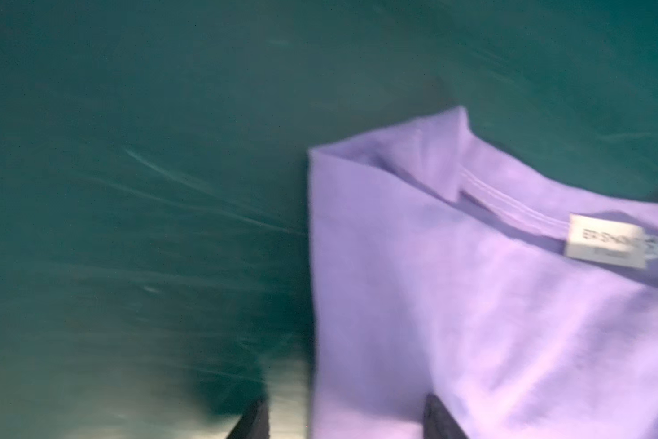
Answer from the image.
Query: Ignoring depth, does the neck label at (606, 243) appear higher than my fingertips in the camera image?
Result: yes
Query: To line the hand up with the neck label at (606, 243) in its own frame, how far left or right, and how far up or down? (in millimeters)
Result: 105 mm right, 24 mm up
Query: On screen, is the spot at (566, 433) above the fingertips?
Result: no
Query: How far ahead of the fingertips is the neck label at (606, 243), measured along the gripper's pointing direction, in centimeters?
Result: 4.1 cm
